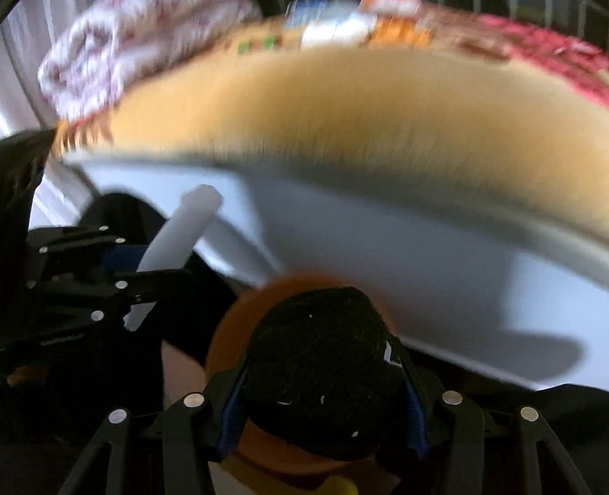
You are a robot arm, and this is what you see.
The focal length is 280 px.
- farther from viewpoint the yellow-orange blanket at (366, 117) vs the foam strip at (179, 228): The foam strip
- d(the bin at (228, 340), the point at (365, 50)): 0.345 m
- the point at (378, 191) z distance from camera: 0.172 m
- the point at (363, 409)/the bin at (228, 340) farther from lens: The bin at (228, 340)
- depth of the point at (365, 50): 0.156 m
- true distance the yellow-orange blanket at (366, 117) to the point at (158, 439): 0.161 m
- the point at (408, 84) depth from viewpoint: 0.120 m
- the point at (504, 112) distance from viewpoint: 0.097 m
